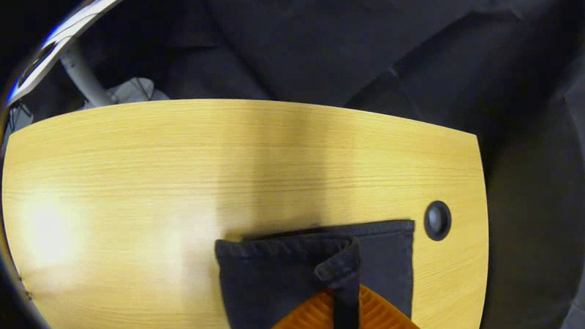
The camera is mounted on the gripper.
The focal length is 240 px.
So is point [421, 317] further from the camera than 10 cm, would you say? Write 1 for yes and 0 for no.
Answer: 1
point [500, 103] vs point [379, 319], which is further away
Answer: point [500, 103]
Relative to the camera, is point [458, 268] nearer than point [474, 63]? Write 1 for yes and 0 for no.
Answer: 1
